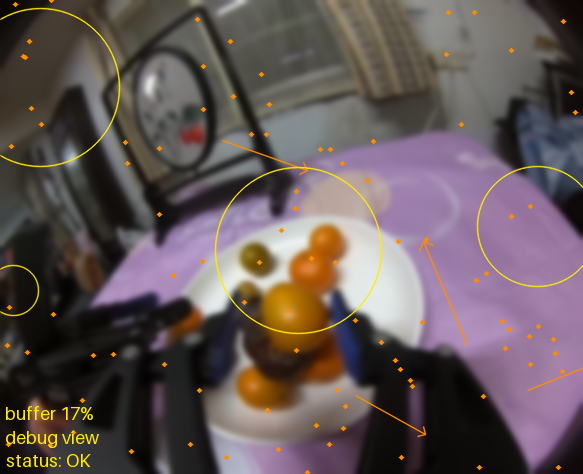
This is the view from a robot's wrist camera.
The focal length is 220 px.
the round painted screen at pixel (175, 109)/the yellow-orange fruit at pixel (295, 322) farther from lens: the round painted screen
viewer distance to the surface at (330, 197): 357 mm
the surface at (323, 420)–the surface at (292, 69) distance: 1136 mm
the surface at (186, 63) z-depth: 268 mm
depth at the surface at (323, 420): 109 mm
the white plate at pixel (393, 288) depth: 182 mm
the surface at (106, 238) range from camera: 1355 mm
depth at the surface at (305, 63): 786 mm
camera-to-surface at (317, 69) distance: 795 mm
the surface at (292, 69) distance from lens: 814 mm
